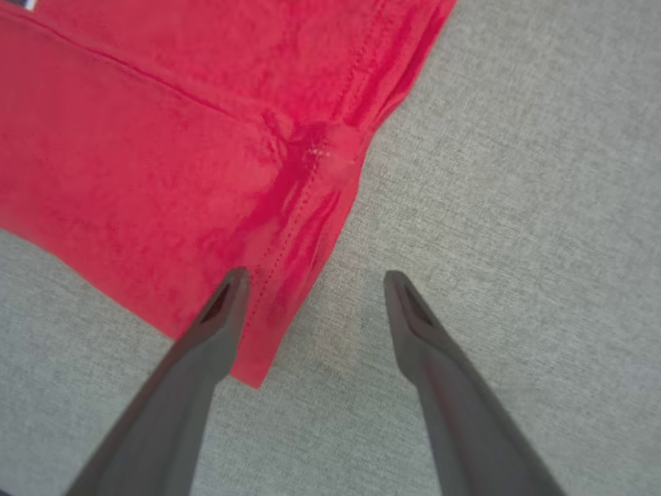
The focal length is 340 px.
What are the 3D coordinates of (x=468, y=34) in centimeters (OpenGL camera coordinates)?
(5.2, 8.2, -13.1)

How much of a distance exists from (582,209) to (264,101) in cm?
12.8

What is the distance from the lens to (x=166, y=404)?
6.1 cm

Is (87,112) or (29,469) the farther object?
(29,469)

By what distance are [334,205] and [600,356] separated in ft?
0.40

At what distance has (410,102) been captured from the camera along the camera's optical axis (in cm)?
13.0

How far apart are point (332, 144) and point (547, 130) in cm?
8.3

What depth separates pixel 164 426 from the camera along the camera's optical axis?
5.8 centimetres

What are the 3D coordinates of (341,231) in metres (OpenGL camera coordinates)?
(0.004, 0.006, -0.130)

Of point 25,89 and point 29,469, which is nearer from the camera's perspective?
point 25,89

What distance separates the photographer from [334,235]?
0.13m

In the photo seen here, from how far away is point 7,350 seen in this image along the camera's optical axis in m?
0.13

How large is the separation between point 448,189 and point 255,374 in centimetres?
10.4

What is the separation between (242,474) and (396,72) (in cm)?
17.3

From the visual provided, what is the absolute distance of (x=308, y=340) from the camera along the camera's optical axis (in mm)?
134

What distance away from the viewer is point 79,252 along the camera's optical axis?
0.13 metres

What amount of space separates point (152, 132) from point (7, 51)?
0.223 ft

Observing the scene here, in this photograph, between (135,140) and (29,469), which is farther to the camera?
(29,469)

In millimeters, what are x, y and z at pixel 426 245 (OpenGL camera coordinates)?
(36, 1, -133)

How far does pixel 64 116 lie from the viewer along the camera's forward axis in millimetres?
121

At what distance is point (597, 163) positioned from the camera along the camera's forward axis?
0.446 ft
